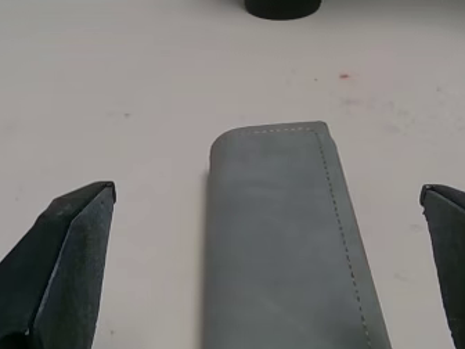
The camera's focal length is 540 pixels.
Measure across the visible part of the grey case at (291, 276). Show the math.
Real span ~ 5.7 cm
Opposite edges: (205, 282), (369, 272)
Span in the image = sqrt((369 - 205)**2 + (282 - 272)**2) = 164 px
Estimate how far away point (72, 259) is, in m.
0.09
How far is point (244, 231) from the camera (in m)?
0.20
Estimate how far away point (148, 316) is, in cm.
20.5
